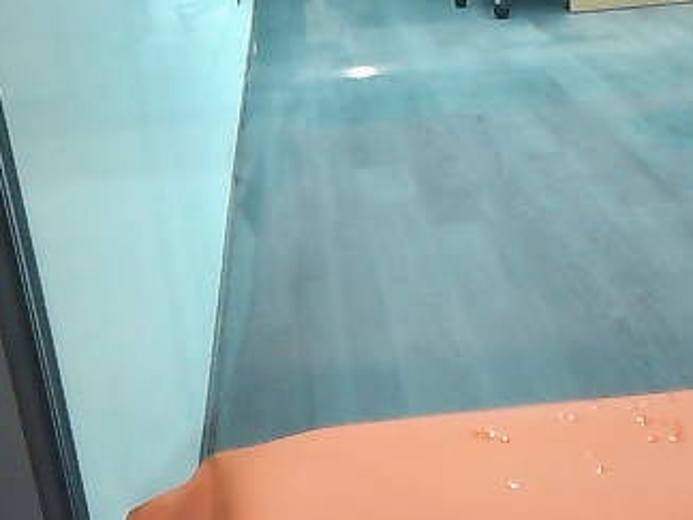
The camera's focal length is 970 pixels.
Prompt: Depth of the point at [371, 189] from the viewer in feet? Format: JSON
Response: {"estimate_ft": 8.7}

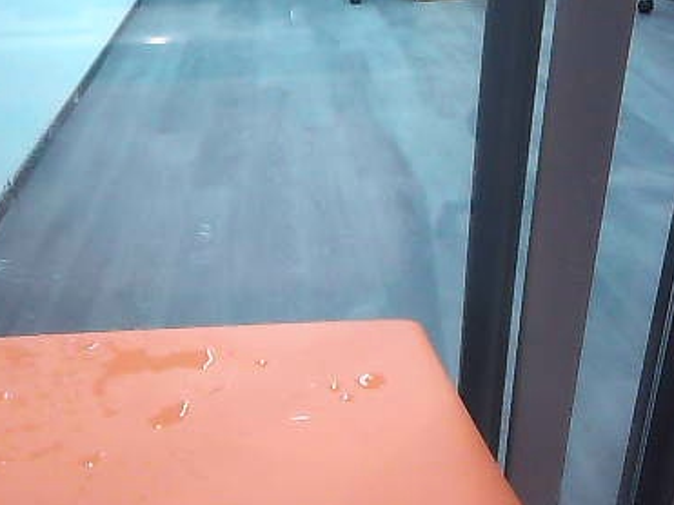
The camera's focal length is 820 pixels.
Prompt: Depth of the point at [113, 378] from the viewer in feet? Format: JSON
Response: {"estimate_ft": 1.5}

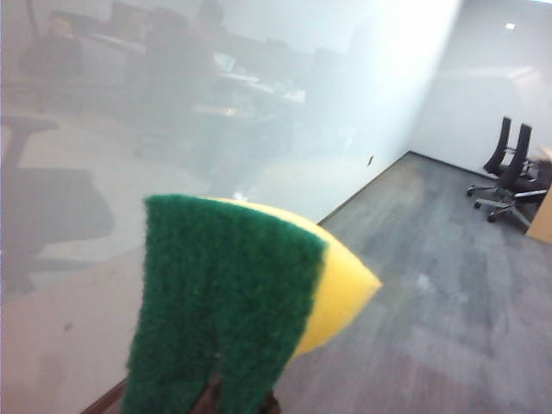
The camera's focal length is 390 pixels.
Prompt: Depth of the point at [447, 329] from the viewer in feet? Format: JSON
Response: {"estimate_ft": 6.5}

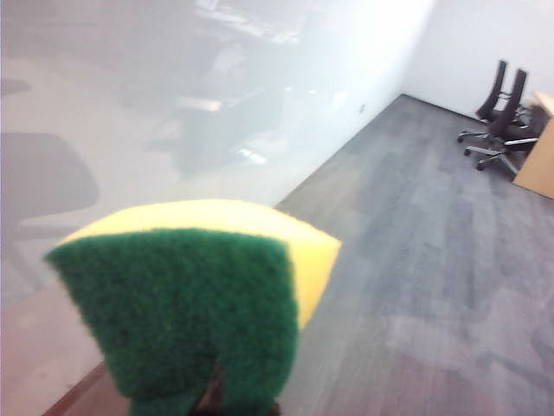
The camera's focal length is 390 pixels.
Prompt: Depth of the point at [396, 185] from the viewer in feet? Format: JSON
Response: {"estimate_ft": 9.9}

